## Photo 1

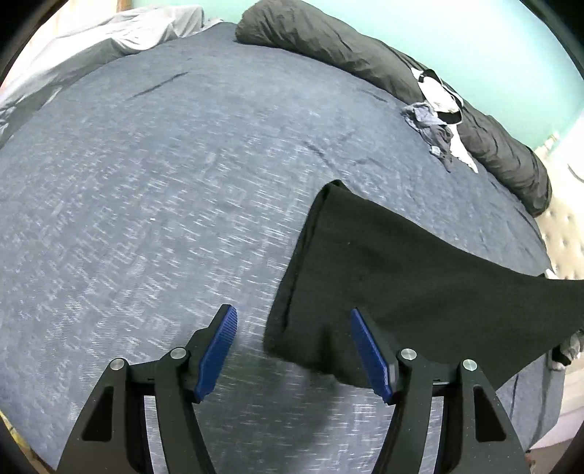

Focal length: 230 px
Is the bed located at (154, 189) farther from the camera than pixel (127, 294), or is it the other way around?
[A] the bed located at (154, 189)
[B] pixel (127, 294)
A
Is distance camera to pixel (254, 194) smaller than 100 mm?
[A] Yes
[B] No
B
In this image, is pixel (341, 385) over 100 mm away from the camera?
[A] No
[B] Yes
B
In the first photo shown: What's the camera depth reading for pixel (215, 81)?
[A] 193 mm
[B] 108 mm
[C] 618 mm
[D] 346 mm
D
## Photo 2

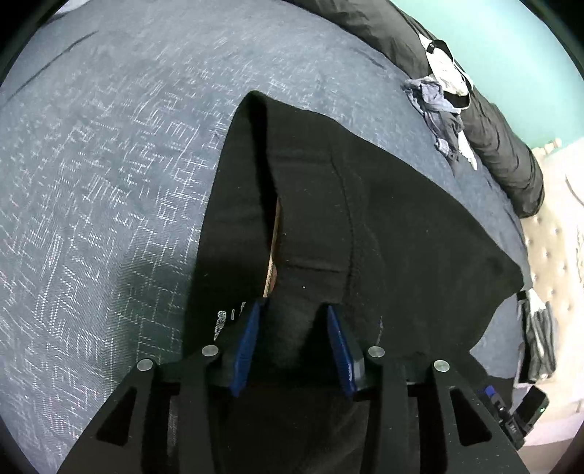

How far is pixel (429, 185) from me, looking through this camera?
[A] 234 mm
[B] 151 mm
A
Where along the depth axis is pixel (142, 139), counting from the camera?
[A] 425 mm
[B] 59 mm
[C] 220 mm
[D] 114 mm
D
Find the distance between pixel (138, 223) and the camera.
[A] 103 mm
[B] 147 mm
A
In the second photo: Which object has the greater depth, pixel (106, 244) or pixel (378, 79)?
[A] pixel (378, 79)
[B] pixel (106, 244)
A
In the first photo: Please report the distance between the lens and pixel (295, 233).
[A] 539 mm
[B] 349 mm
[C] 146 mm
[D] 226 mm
D
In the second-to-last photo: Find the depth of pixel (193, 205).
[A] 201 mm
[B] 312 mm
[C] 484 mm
A
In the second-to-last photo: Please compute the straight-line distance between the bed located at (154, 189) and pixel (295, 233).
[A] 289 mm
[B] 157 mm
B
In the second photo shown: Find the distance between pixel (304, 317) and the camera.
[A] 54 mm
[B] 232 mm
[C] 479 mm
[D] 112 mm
D
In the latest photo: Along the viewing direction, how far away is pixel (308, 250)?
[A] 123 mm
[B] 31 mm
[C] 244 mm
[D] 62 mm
A
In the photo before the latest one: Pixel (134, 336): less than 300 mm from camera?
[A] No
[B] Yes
B
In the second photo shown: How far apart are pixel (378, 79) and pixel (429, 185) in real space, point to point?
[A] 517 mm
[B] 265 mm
B
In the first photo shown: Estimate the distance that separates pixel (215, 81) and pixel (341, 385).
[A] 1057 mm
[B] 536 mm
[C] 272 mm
B
